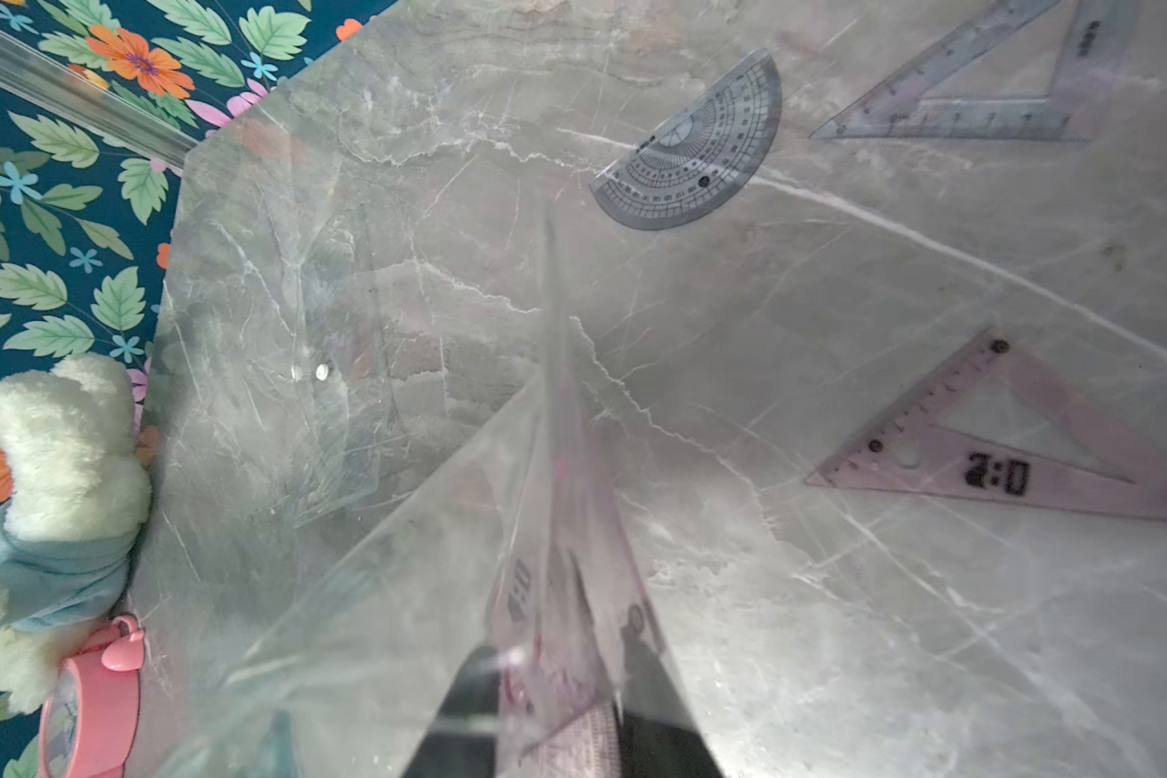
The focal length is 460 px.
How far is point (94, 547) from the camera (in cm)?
43.4
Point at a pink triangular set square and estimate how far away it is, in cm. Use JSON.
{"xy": [920, 473], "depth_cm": 16.4}
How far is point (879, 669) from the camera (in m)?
0.162
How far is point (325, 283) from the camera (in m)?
0.380
